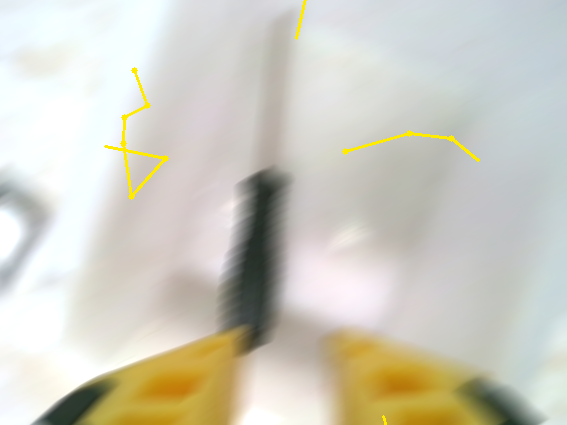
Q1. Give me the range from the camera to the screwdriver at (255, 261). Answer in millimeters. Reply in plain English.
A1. Measured from the camera, the screwdriver at (255, 261) is 146 millimeters away.

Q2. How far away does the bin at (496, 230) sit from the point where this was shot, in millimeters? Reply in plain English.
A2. From where the picture was taken, the bin at (496, 230) is about 155 millimeters away.

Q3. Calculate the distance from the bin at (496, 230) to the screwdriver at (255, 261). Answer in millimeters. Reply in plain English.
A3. In the real scene, the bin at (496, 230) and the screwdriver at (255, 261) are separated by 108 millimeters, point to point.

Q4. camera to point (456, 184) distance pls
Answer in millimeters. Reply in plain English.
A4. The camera is separated from point (456, 184) by 155 millimeters.

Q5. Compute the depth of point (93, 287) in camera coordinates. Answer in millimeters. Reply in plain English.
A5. From the look of it, point (93, 287) is 168 millimeters from the camera.

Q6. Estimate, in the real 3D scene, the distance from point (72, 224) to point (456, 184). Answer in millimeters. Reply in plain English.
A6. Going straight from point (72, 224) to point (456, 184) covers 181 millimeters.

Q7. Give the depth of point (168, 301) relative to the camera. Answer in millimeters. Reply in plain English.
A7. Point (168, 301) is at a depth of 165 millimeters.

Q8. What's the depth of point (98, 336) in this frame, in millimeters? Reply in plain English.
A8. The depth at point (98, 336) is 169 millimeters.

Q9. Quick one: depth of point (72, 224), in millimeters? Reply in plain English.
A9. The distance from the camera to point (72, 224) is 167 millimeters.

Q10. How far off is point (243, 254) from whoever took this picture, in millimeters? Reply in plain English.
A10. Looking through the camera, point (243, 254) is about 147 millimeters away.

